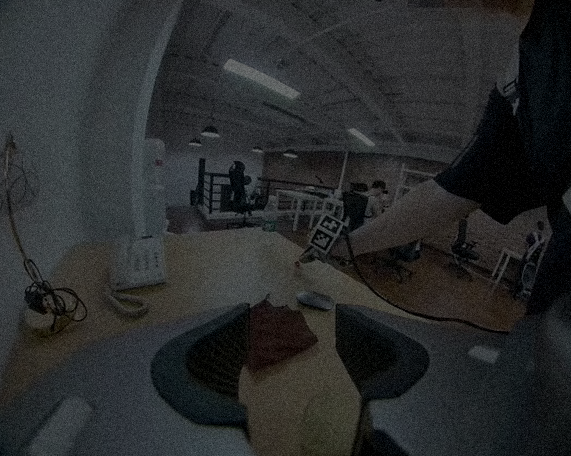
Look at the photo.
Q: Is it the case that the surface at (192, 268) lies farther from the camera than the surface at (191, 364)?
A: yes
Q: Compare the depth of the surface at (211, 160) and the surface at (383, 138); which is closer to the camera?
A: the surface at (383, 138)
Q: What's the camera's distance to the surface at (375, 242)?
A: 38.3 cm
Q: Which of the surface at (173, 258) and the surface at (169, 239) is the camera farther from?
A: the surface at (169, 239)
